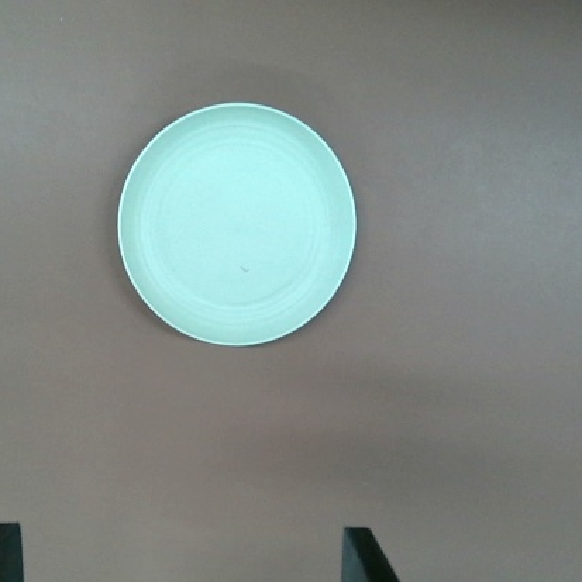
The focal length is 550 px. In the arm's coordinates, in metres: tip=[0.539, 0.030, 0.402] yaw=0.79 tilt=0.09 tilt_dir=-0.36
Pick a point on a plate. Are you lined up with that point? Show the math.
Plate: pixel (237, 203)
Going straight down, the gripper lands at: (194, 323)
Error right in the picture ≈ 0.045 m
Error up in the picture ≈ 0.116 m
Picture right, in the arm's axes = (cos(yaw), sin(yaw)) = (cos(0.79), sin(0.79)) = (0.704, 0.710)
Picture up, in the arm's axes = (-sin(yaw), cos(yaw)) = (-0.710, 0.704)
Move = error right * picture right + error up * picture up = 0.045 * (0.704, 0.710) + 0.116 * (-0.710, 0.704) = (-0.051, 0.114) m
Goal = tip + move = (0.539, 0.030) + (-0.051, 0.114) = (0.488, 0.144) m
Distance to move = sqrt((-0.051)^2 + 0.114^2) = 0.125 m
Lined up (within 0.02 m)? 0.125 >= 0.02, so no
